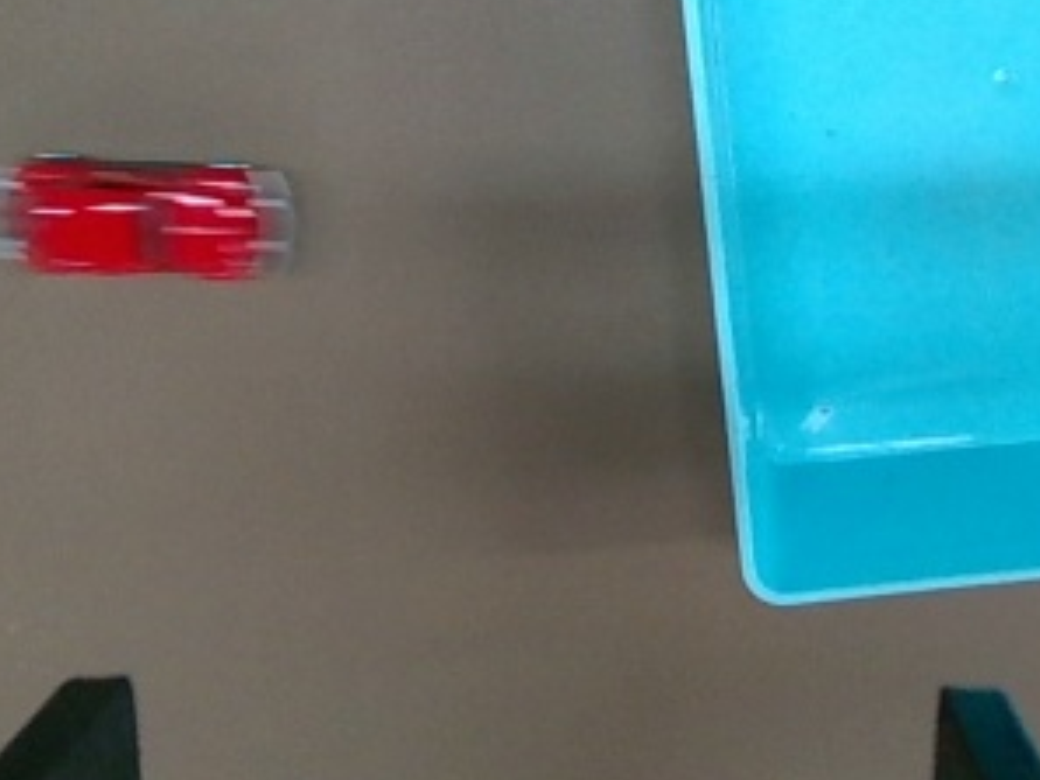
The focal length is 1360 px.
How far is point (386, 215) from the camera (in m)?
0.542
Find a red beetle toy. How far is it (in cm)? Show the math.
Pixel: (64, 215)
Edges: (135, 273), (137, 161)
Size in the image = sqrt((137 - 135)^2 + (273 - 161)^2) = 112 px
Physical size: about 4.4 cm
Depth = focal length * physical size / size in the image = 1360 * 4.4 / 112 = 53.4 cm
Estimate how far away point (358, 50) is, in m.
0.530
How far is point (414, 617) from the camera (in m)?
0.577
